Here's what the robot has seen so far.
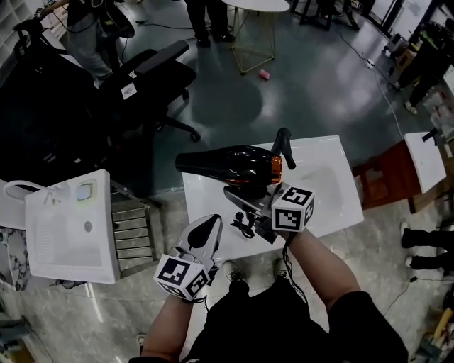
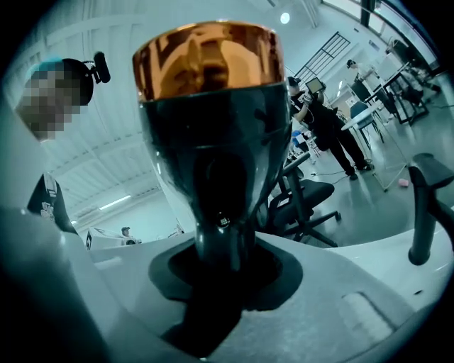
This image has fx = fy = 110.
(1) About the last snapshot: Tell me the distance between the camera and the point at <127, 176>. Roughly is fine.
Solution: About 2.4 m.
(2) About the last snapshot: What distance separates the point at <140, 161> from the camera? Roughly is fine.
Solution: About 2.4 m.
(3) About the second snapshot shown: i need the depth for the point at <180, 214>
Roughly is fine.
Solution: About 1.2 m.
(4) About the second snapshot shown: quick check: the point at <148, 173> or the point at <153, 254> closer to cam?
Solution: The point at <153, 254>.
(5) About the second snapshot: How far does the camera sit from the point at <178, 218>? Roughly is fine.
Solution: About 1.2 m.
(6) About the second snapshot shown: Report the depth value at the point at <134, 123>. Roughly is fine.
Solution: About 1.4 m.
